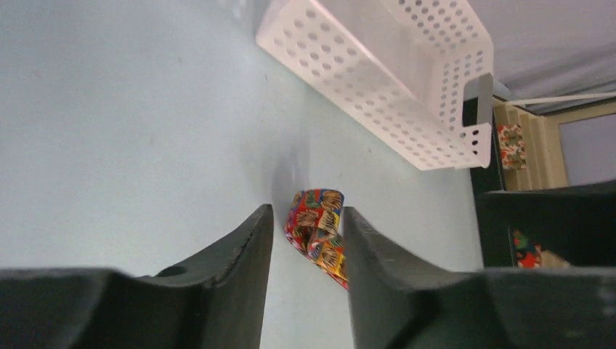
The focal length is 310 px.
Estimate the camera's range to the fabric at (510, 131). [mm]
Close to 486 mm.
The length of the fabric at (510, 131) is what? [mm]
Maybe 69 mm.
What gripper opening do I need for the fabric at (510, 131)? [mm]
It measures about 40 mm.
